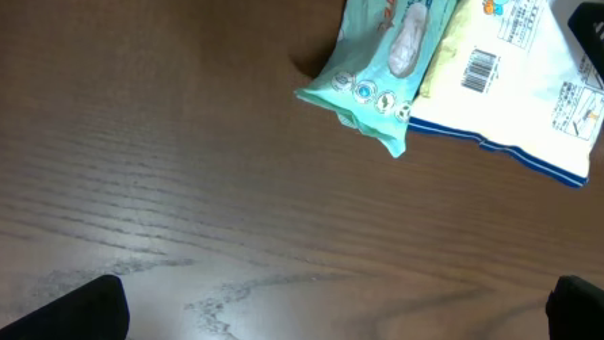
Operator: Give the depth of point (417, 126) relative to the camera. I need it in centimetres. Reply in plain English.
Robot: Roughly 28.5 centimetres.
Operator: Give the depth of point (535, 163) relative to the camera. I need it in centimetres. Reply in plain English.
Robot: Roughly 28.2 centimetres.
Operator: Give the depth of point (331, 159) relative to the camera. I need it in centimetres. Reply in plain English.
Robot: Roughly 29.0 centimetres.
